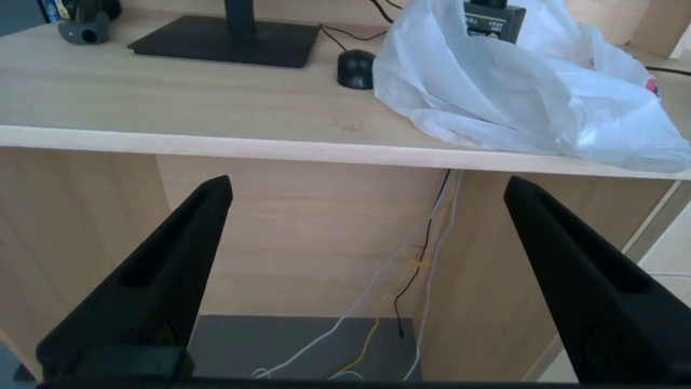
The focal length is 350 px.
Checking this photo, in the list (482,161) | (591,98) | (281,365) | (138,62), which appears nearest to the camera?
(591,98)

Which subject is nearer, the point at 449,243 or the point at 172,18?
the point at 172,18

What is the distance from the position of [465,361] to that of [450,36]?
73.8cm

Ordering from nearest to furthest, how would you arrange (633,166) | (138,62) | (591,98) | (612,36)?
1. (591,98)
2. (633,166)
3. (138,62)
4. (612,36)

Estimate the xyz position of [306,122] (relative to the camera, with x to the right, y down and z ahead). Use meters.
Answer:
(-0.034, -0.072, 0.323)

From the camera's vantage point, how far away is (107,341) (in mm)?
65

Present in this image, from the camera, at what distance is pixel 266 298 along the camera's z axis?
1.162m

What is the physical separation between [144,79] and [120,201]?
41.5 centimetres

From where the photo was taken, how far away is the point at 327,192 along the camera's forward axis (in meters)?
0.892

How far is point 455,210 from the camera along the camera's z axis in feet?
2.818

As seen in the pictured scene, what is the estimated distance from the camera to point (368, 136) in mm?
309

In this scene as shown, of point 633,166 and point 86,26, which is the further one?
point 86,26

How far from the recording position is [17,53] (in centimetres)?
41.9

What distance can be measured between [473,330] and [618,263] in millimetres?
763

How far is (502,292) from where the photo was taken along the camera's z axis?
660 millimetres

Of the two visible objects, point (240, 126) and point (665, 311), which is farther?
point (240, 126)

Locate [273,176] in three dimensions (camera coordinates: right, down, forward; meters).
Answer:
(-0.170, -0.061, 0.858)

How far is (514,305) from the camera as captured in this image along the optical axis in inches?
24.46

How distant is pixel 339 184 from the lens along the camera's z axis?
876mm

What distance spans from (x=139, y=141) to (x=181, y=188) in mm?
631

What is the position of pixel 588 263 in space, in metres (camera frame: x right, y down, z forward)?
(0.061, 0.015, 0.088)

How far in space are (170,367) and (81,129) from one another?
301mm
